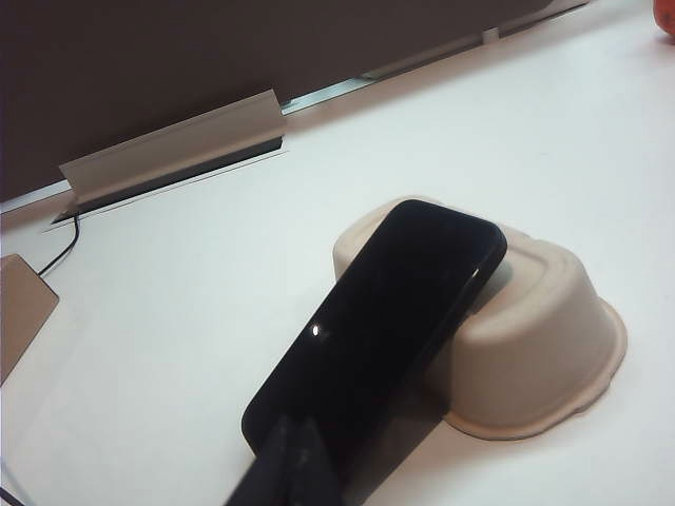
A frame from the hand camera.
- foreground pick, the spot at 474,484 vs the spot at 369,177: The spot at 474,484.
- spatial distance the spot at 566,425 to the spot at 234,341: 22.6 cm.
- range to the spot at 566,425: 22.5 cm.
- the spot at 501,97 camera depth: 54.5 cm.
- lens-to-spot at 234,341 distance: 35.4 cm.
